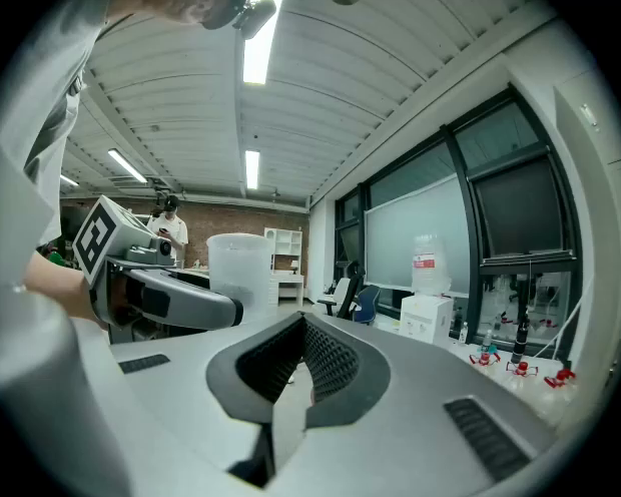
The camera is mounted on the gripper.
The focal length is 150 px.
the bottle at pixel (x=423, y=270) range from camera: 0.95 meters
distance between the bottle at pixel (x=423, y=270) and point (x=367, y=316): 1.12 meters
lens-to-point (x=252, y=327) distance: 0.08 meters
